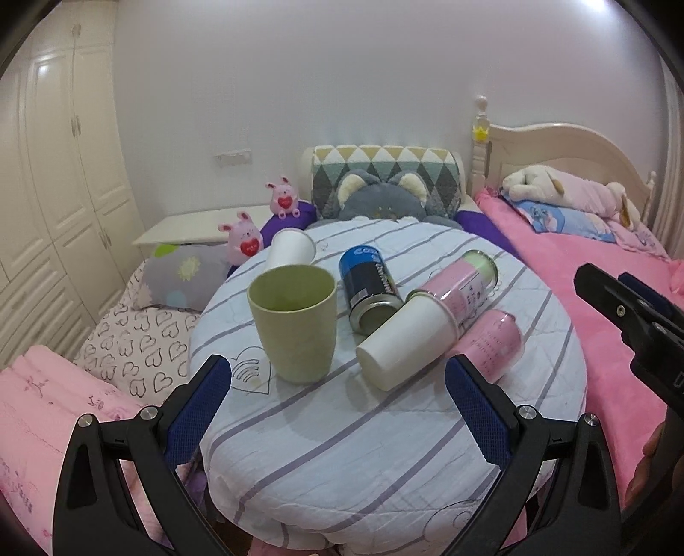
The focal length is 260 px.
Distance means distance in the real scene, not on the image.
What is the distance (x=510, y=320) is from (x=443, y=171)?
3.344 feet

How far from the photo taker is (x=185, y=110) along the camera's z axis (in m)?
1.103

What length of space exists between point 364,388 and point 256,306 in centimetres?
13.4

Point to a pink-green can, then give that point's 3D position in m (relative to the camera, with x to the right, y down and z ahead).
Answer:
(462,287), at (0.143, 0.006, 0.277)

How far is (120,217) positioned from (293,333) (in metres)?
1.983

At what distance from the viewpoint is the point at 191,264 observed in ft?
3.388

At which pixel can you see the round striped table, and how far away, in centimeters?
[385,449], 19.3 centimeters

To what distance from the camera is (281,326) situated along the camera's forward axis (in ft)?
0.661

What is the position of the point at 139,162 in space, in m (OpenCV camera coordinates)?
(-1.367, -0.825, 1.306)

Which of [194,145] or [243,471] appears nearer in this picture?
[243,471]

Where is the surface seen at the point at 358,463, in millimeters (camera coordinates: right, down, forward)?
(18, 153, 184)

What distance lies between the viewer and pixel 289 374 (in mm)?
241

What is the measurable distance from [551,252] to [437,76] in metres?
0.922

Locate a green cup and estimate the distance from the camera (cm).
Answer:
[295,321], 19.9 cm

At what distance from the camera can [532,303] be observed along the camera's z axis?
32.4cm

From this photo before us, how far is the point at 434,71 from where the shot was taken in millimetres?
876

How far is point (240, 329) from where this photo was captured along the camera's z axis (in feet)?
1.058

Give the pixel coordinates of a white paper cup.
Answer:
[406,342]

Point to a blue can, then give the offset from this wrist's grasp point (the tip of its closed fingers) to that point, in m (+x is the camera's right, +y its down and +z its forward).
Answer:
[368,287], offset (0.035, -0.029, 0.160)

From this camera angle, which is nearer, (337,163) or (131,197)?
(337,163)

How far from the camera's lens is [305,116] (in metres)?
1.110

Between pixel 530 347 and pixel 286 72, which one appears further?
pixel 286 72

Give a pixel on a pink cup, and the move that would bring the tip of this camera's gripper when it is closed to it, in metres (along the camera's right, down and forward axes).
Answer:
(496,342), offset (0.149, 0.022, 0.079)
